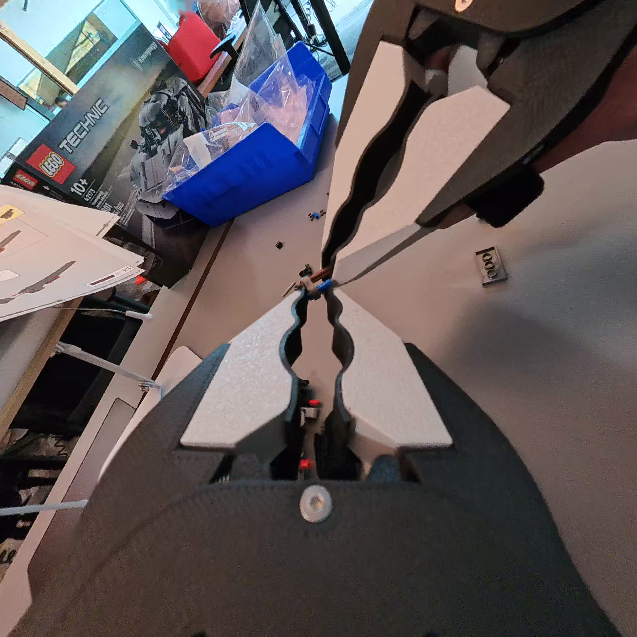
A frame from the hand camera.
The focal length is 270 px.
Prompt: From this vantage point, how far off is the spot at pixel [481, 131]?
[A] 8.3 cm
[B] 4.5 cm
Response: [A] 8.3 cm

Prompt: What's the distance from my viewpoint to the spot at pixel [539, 431]?
[A] 8.1 cm
[B] 28.0 cm
[C] 15.1 cm
[D] 4.4 cm
Response: [C] 15.1 cm

Prompt: Let me check the distance from the spot at pixel [84, 55] to the spot at pixel [214, 283].
[A] 1383.8 cm
[B] 399.7 cm
[C] 743.7 cm
Response: [C] 743.7 cm

Prompt: From this vantage point, how far off is the spot at pixel [214, 283]?
[A] 83.8 cm
[B] 45.5 cm
Response: [B] 45.5 cm

Prompt: How far from the camera would you say the spot at pixel [559, 384] is?
[A] 15.5 cm
[B] 26.3 cm
[C] 9.2 cm
[D] 44.5 cm
Response: [A] 15.5 cm

